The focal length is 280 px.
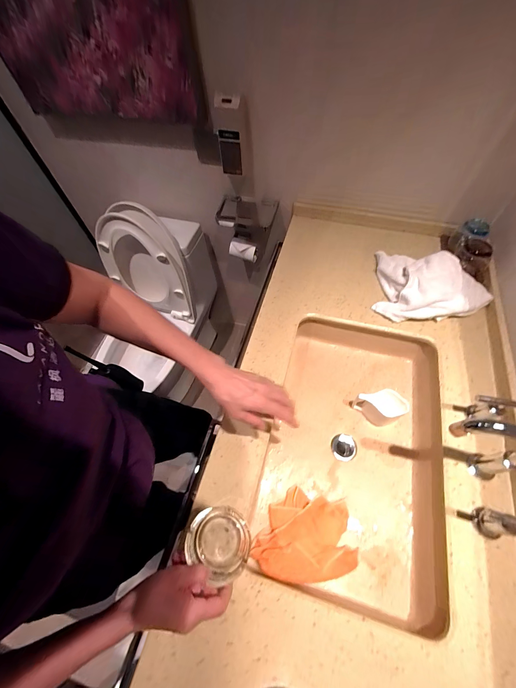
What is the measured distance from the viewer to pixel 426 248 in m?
0.892

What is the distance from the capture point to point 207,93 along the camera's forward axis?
0.742 metres

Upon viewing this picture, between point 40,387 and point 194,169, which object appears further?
point 194,169

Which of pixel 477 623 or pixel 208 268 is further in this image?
pixel 208 268

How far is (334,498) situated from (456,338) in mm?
500

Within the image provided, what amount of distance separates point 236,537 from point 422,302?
2.218 ft

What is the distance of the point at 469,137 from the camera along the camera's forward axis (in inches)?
32.39

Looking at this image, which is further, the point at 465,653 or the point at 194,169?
the point at 194,169

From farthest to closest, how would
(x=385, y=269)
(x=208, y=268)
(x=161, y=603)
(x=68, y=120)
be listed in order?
(x=208, y=268)
(x=68, y=120)
(x=385, y=269)
(x=161, y=603)

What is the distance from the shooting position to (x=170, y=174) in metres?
1.149

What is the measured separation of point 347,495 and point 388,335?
41.2cm

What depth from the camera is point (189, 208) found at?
1202 millimetres

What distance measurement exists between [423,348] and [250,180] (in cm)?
74.1

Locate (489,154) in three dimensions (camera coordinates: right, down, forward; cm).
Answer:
(70.1, -57.4, 83.8)

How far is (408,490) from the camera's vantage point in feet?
2.064

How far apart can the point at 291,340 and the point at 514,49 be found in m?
0.802

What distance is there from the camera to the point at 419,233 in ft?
2.955

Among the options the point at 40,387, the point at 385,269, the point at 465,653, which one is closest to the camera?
the point at 40,387

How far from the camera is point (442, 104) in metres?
0.757

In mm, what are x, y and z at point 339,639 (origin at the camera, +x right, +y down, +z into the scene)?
(128, 467, 438)

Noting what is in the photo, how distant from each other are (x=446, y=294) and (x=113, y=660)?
5.265 feet

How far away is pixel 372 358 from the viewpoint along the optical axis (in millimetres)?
804

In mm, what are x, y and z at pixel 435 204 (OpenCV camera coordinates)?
(657, -516, 1028)
